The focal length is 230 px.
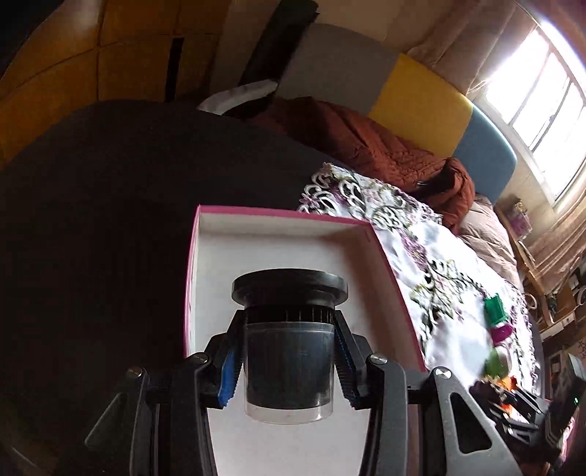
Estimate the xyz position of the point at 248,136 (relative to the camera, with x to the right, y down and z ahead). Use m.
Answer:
(-0.068, -0.207, 0.346)

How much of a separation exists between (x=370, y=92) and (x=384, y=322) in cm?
83.6

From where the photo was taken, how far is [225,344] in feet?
0.289

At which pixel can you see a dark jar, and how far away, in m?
(288, 363), 0.083 m

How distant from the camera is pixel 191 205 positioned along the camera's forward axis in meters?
0.227

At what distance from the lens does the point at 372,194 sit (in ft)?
1.072

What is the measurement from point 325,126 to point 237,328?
0.622 meters

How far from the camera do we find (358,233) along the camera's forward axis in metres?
0.248

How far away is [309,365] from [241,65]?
1339 millimetres

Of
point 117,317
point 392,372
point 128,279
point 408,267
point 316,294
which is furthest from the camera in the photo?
point 408,267

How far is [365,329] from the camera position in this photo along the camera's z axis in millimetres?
199

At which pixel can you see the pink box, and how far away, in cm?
[293, 242], 23.4 cm

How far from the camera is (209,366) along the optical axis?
0.075 m

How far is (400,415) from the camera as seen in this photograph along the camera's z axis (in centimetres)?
4.8

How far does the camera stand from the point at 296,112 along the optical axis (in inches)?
24.49

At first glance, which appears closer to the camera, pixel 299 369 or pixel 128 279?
pixel 299 369

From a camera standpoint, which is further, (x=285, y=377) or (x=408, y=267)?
(x=408, y=267)

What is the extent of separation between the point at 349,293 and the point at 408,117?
820 mm

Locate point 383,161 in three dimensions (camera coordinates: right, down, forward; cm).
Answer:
(25.9, -25.7, 53.6)
